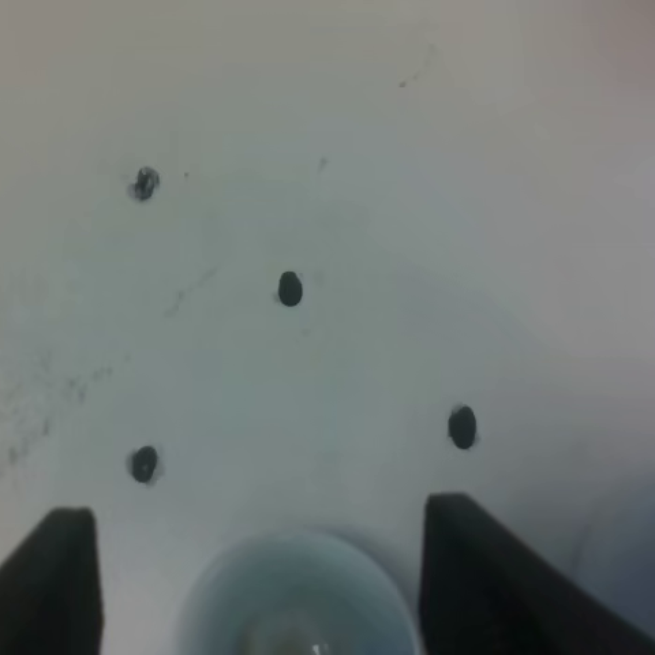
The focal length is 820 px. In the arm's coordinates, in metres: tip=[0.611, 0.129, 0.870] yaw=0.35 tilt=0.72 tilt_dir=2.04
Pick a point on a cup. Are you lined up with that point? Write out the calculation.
Cup: at (298, 601)
Where the gripper would land if lowered vertically: (279, 572)
Offset right in the picture ≈ 0.004 m
Offset up in the picture ≈ -0.007 m
Picture right, in the arm's axes = (cos(yaw), sin(yaw)) = (cos(0.35), sin(0.35)) = (0.939, 0.343)
Picture up, in the arm's axes = (-sin(yaw), cos(yaw)) = (-0.343, 0.939)
Move = offset right · picture right + offset up · picture up = 0.004 · (0.939, 0.343) + (-0.007) · (-0.343, 0.939) = (0.006, -0.005) m
Goal = tip + move = (0.611, 0.129) + (0.006, -0.005) = (0.617, 0.124) m
Distance to move = √(0.006² + (-0.005)²) = 0.008 m
Lined up (within 0.02 m)? 0.008 < 0.02, so yes
